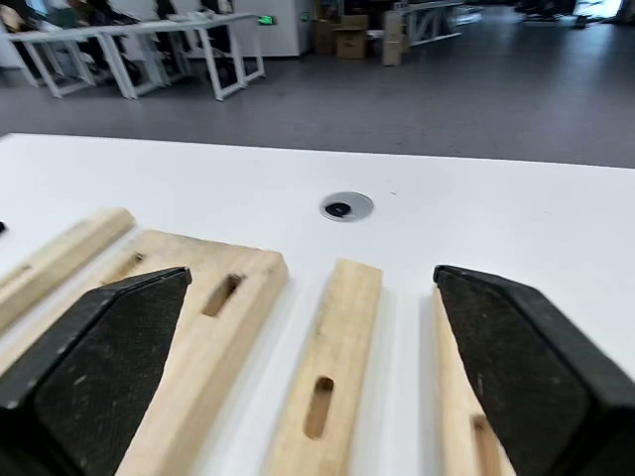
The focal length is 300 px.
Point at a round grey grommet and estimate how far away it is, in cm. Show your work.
Position in the image: (342, 205)
Edges: (320, 206), (373, 206)
Span in the image = 373 − 320 = 53 px
Real span ≈ 5.7 cm
Depth = focal length × real span / span in the image = 300 × 5.7 / 53 = 32.3 cm
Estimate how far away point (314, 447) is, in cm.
13.6
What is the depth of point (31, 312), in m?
0.232
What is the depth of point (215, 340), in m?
0.178
